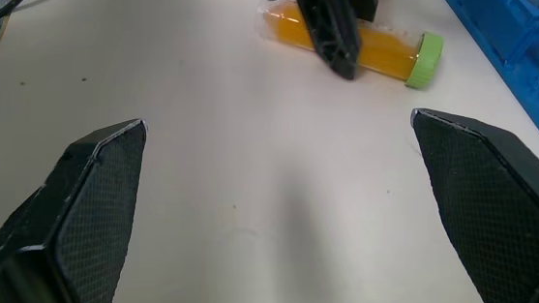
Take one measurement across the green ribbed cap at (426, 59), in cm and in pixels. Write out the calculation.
Physical size ≈ 3.4 cm
Endpoints: (416, 88), (436, 34)
Apparent size = √((436 - 416)² + (88 - 34)²) = 58 px
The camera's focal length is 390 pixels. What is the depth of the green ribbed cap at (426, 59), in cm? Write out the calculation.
Depth = focal length × physical size / apparent size = 390 × 3.4 / 58 = 22.9 cm
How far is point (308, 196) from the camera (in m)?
0.187
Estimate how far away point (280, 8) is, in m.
0.252
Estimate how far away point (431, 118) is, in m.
0.090
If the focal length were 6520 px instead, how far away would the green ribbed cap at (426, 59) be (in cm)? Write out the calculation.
Depth = focal length × physical size / apparent size = 6520 × 3.4 / 58 = 382.2 cm
